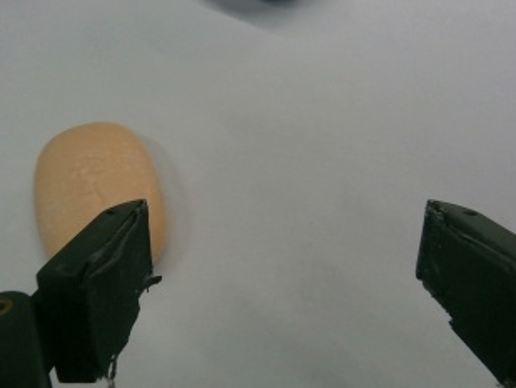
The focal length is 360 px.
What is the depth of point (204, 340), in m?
0.16
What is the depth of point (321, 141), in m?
0.22
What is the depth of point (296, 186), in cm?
20.2
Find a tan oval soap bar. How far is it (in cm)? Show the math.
Pixel: (96, 171)
Edges: (34, 191), (161, 191)
Size in pixels = 161 − 34 = 127 px
Actual size ≈ 5.9 cm
Depth = focal length × actual size ÷ size in pixels = 360 × 5.9 ÷ 127 = 16.7 cm
